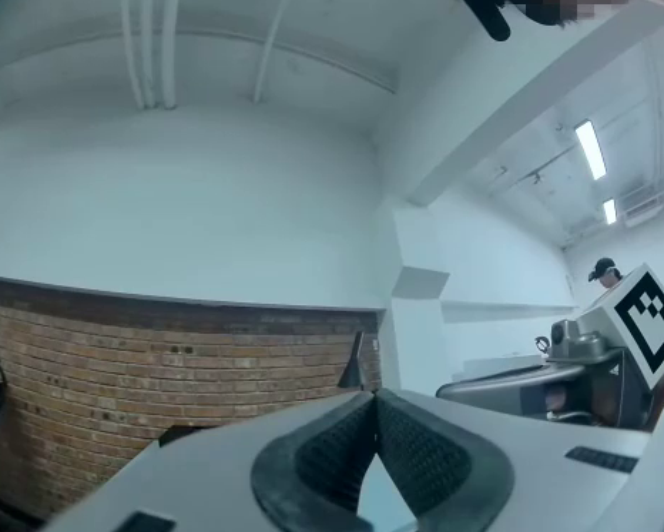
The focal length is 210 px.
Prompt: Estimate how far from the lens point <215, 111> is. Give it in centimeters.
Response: 141.9 cm.

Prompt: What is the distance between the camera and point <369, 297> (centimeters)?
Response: 125.5 cm.

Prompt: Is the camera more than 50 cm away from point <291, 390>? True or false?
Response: True.

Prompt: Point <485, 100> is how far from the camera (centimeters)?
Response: 79.9 cm.

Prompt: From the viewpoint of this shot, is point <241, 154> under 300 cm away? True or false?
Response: True.

